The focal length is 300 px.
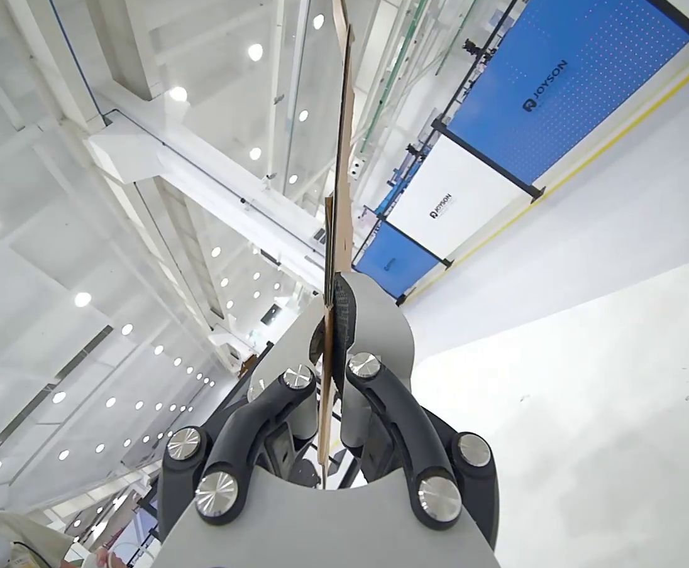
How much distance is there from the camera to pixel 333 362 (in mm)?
119

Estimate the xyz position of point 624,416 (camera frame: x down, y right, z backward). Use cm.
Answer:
(11.0, 23.2, -23.4)

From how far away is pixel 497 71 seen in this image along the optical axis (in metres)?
2.15

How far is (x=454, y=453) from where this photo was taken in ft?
0.23

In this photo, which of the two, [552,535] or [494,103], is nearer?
[552,535]

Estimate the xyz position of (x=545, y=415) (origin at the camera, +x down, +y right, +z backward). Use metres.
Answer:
(0.140, 0.212, -0.311)

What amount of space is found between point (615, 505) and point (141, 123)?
10.774 ft

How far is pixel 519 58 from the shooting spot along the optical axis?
2.03 meters

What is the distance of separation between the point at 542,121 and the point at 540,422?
2.70 meters

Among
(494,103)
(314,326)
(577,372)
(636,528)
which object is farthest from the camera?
(494,103)

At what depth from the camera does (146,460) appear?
5.48 m

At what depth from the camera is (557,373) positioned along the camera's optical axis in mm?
333

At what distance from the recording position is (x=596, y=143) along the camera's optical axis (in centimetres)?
212.8

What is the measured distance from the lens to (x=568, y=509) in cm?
22.6

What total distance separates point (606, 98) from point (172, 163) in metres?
3.38

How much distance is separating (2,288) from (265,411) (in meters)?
4.20

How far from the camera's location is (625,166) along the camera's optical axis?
1704 mm

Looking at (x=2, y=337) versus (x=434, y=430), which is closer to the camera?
(x=434, y=430)

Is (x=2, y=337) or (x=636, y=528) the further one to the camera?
(x=2, y=337)

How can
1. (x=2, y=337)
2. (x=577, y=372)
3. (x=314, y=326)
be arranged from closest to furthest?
(x=314, y=326)
(x=577, y=372)
(x=2, y=337)

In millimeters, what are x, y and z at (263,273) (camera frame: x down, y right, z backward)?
(-158, -1529, -5382)

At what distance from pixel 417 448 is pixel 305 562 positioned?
0.03 meters

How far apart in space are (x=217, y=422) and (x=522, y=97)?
2887 mm
